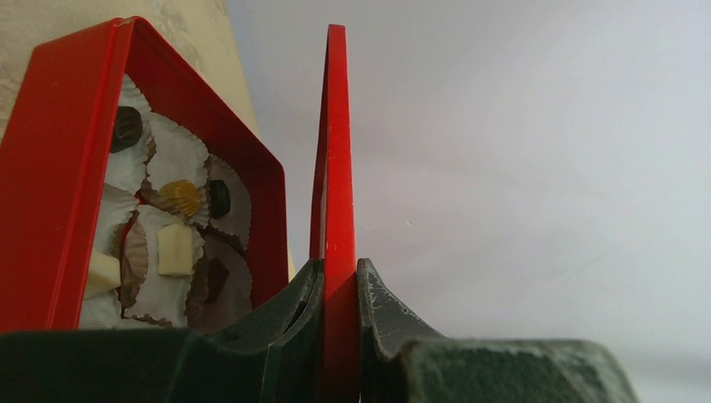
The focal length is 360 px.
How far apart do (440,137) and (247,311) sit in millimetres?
329

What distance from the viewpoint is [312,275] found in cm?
11.6

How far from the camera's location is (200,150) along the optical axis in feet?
1.014

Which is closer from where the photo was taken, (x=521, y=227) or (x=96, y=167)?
(x=96, y=167)

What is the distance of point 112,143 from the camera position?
22.9cm

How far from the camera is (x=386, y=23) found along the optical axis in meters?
0.479

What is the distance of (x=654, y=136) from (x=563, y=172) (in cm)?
11.7

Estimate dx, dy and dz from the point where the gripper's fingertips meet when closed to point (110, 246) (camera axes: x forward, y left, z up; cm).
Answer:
(6.5, 14.2, 0.0)

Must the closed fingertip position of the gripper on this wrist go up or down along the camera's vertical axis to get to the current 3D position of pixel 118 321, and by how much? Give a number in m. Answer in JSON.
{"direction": "down", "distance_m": 0.042}

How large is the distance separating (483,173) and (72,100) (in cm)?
44.2

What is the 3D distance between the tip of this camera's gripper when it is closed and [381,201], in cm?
37.1

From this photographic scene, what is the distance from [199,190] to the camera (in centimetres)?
29.6

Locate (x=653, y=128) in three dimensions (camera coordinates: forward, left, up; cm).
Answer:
(45.6, -37.4, 9.8)

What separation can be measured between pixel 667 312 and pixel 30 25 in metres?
0.718

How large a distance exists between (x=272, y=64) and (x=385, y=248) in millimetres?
306

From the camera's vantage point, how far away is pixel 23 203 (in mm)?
157

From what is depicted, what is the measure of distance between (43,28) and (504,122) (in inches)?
18.25

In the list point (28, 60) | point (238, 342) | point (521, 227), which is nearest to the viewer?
point (238, 342)

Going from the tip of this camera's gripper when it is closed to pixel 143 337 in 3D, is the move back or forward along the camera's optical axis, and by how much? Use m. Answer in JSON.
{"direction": "back", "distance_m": 0.115}

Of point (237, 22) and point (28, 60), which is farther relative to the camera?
point (237, 22)

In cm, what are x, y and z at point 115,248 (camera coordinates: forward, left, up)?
(21.5, 14.8, -2.6)

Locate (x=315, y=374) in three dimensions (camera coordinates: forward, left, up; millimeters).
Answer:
(97, 12, -46)

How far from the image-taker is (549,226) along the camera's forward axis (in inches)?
19.28

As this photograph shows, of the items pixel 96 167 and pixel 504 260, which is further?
pixel 504 260

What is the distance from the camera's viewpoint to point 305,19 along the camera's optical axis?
490 mm

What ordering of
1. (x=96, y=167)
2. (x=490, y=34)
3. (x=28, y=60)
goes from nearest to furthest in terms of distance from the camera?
(x=96, y=167) → (x=28, y=60) → (x=490, y=34)

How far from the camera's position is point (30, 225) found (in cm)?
15.1
